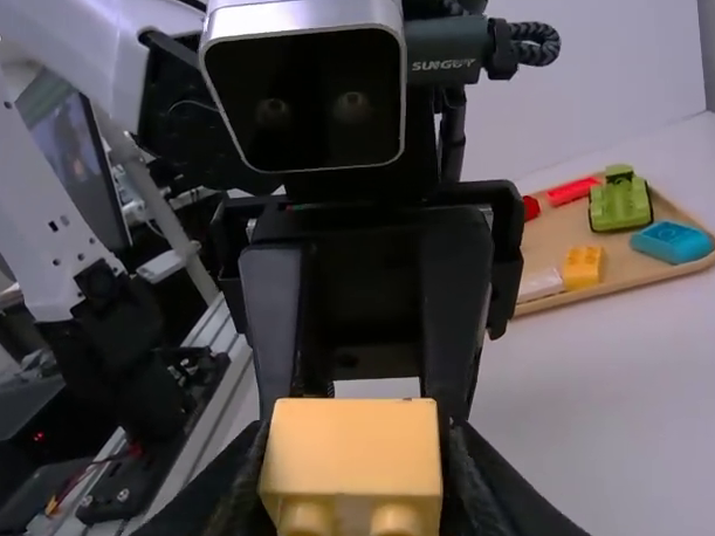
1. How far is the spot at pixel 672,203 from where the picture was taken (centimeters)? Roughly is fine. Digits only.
49
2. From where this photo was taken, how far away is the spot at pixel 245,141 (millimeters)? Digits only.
109
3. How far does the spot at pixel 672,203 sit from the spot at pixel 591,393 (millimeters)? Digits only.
284
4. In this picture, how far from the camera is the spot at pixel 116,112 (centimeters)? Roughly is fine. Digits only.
23
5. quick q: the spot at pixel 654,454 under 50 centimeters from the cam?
Yes
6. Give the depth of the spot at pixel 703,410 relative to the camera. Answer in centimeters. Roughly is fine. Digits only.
29
